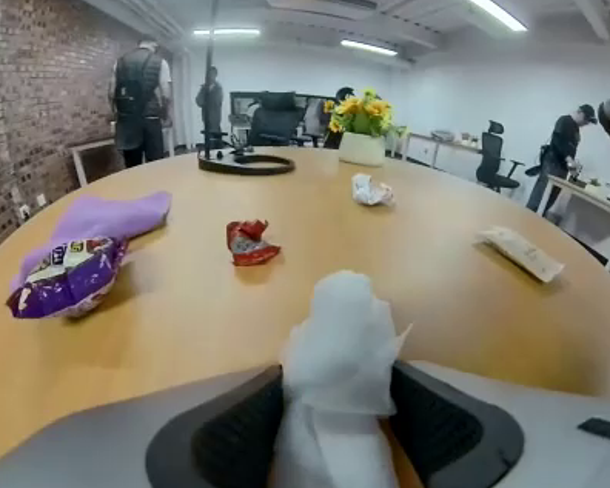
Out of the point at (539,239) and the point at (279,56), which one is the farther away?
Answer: point at (279,56)
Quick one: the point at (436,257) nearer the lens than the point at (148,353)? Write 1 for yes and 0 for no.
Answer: 0
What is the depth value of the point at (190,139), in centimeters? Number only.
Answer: 516.6
